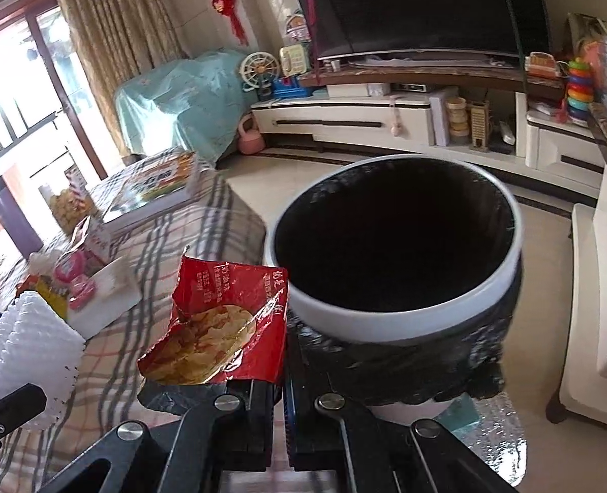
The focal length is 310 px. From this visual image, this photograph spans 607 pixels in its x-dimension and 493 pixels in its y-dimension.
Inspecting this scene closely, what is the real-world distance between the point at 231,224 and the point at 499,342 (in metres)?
0.27

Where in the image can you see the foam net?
(25, 347)

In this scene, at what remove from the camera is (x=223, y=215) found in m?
0.34

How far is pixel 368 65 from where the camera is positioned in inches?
51.05

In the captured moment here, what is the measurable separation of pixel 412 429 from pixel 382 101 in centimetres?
138.7

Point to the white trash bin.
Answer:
(398,302)

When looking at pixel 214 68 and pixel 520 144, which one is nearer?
pixel 520 144

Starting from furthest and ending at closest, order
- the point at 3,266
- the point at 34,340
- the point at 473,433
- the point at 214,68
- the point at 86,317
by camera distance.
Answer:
the point at 214,68, the point at 3,266, the point at 473,433, the point at 86,317, the point at 34,340

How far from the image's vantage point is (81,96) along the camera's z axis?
1.95 meters

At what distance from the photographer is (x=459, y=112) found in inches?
41.72

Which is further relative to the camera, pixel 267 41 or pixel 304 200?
pixel 267 41

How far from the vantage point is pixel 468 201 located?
0.823ft

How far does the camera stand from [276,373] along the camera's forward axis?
96mm

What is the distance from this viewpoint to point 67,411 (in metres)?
0.18

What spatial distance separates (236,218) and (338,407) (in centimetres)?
29.7

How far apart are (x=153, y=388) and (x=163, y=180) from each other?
0.42 metres

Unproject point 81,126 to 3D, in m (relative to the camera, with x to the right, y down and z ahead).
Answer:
(-1.819, -1.038, 1.992)

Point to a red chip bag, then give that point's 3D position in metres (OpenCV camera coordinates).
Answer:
(223,323), at (-0.033, 0.032, 0.125)

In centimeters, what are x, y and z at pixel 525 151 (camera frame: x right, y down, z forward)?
(86.5, -37.1, 94.2)

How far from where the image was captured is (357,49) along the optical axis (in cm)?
131.9
